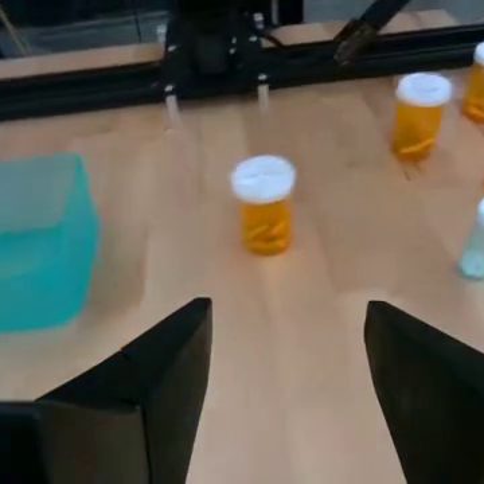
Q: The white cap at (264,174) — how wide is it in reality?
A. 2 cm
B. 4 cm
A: B
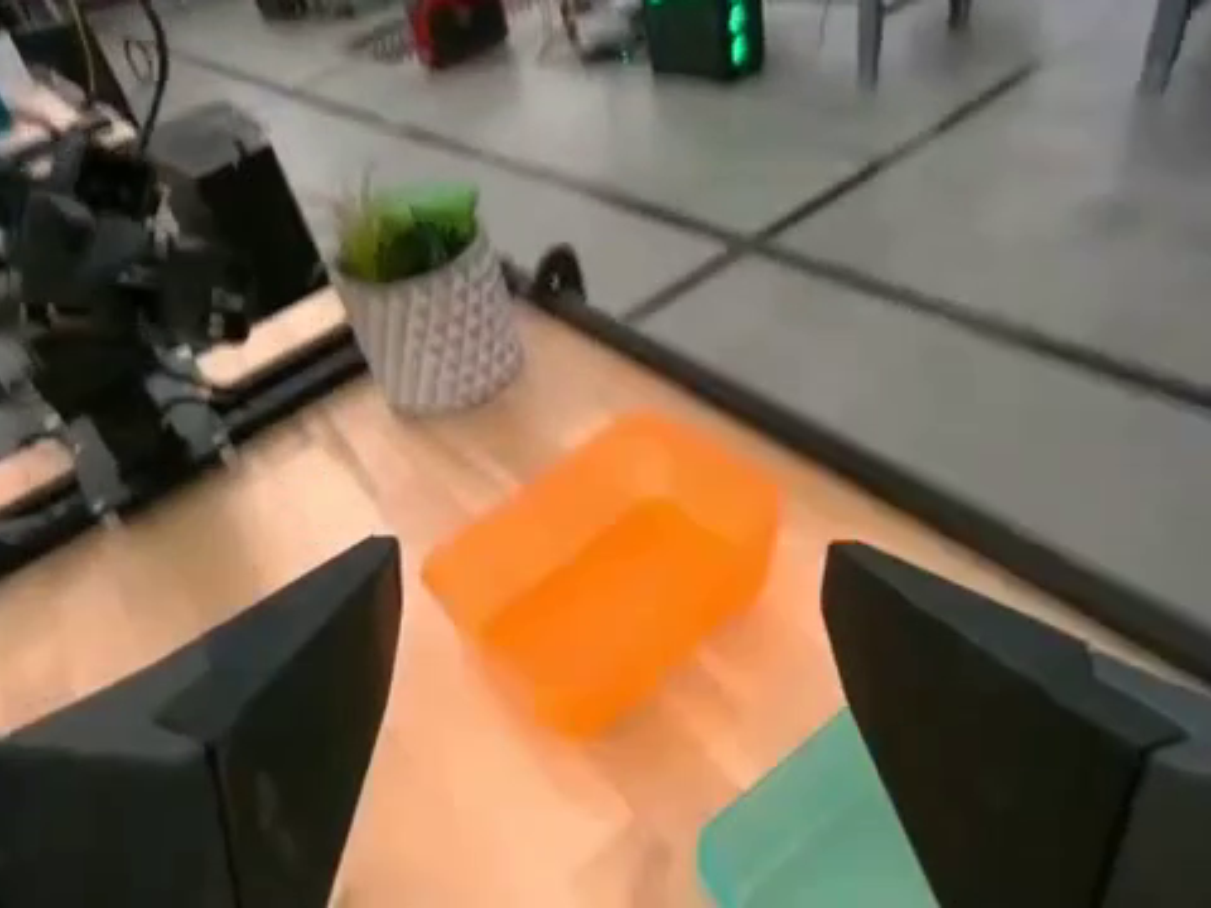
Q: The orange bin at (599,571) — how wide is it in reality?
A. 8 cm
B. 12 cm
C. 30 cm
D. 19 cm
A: D
